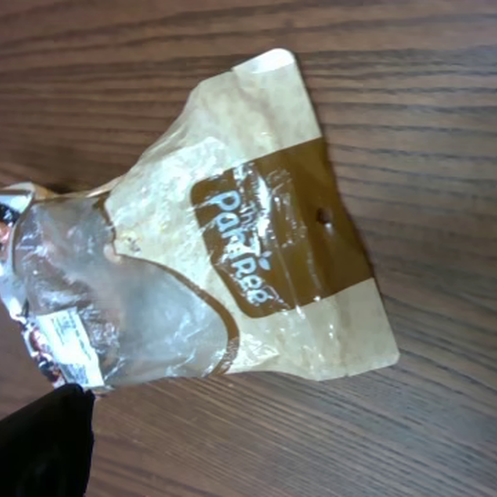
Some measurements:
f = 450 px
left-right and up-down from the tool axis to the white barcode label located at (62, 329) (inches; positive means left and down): [6, 3]
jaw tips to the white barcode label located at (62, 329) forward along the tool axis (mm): 135
